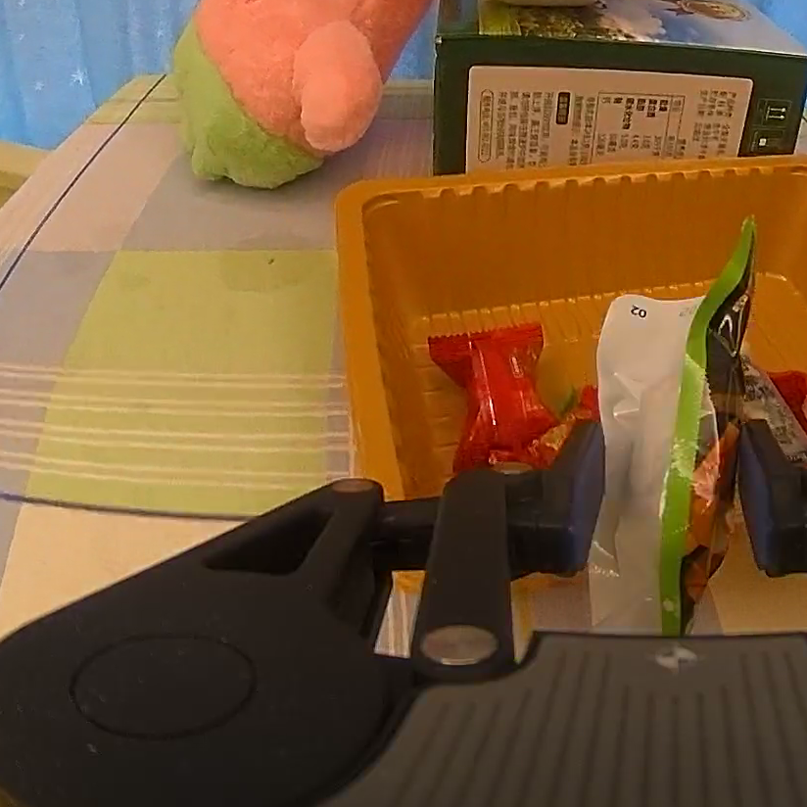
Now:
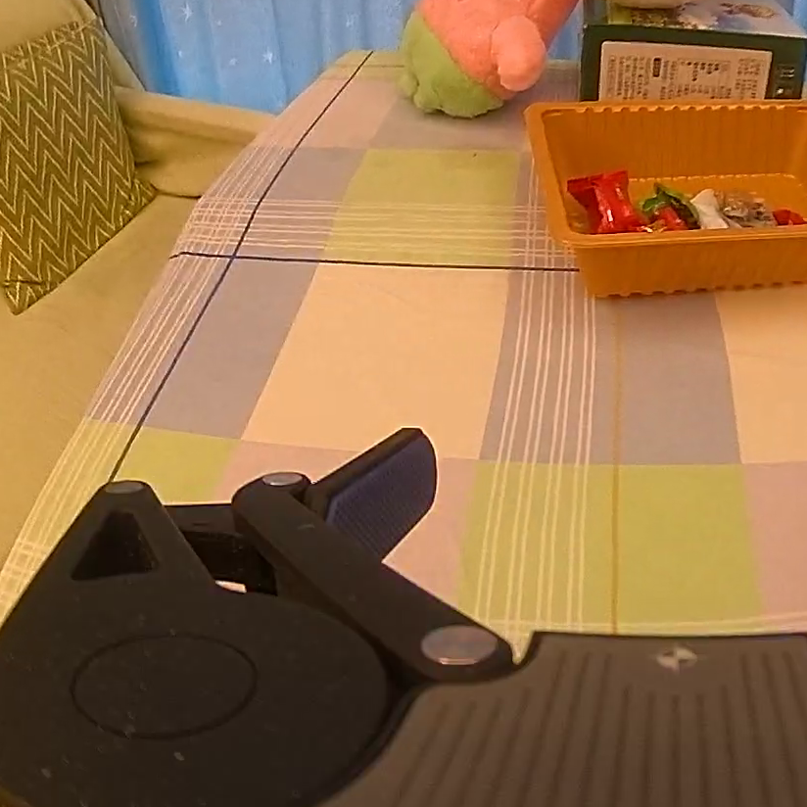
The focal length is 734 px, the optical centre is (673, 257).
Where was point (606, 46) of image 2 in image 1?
[477, 74]
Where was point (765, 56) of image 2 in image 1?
[742, 86]
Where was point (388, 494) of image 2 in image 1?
on the gripper
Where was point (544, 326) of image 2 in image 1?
hidden
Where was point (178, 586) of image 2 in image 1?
on the gripper
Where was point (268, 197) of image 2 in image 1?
out of view
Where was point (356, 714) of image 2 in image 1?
on the gripper
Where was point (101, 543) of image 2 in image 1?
on the gripper
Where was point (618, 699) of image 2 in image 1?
on the gripper
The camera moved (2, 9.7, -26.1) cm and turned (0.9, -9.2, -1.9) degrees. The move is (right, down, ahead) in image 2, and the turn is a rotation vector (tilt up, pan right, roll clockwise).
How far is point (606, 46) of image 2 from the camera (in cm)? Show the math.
In image 1: (477, 74)
Lens distortion: too large to triangulate
Depth: about 62.6 cm
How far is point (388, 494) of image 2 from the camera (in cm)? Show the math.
In image 1: it moves with the camera, so can't triangulate
Depth: about 11.2 cm
